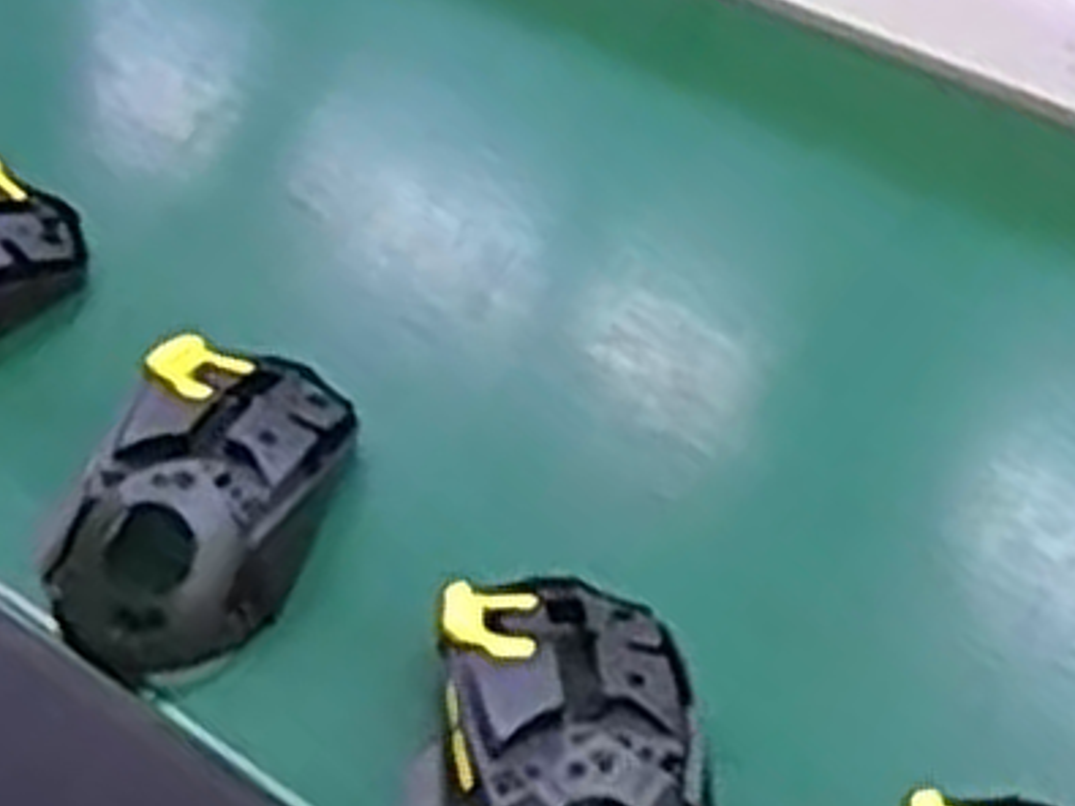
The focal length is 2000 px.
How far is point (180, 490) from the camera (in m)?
0.549
